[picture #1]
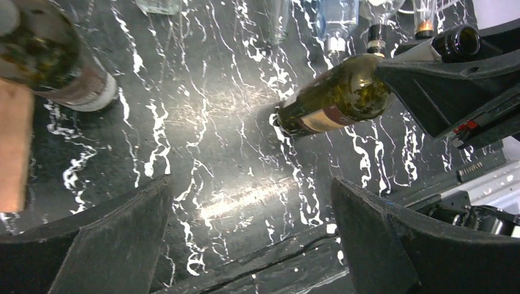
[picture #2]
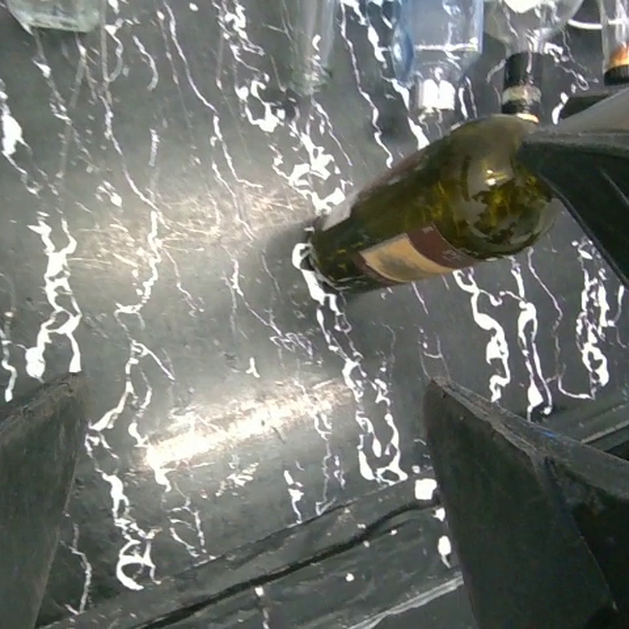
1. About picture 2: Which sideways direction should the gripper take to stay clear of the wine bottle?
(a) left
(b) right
a
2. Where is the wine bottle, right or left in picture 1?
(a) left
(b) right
b
